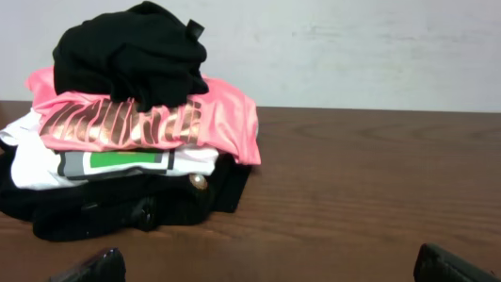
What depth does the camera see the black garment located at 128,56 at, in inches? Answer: The depth is 12 in.
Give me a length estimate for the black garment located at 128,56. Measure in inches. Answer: Maybe 6 in.
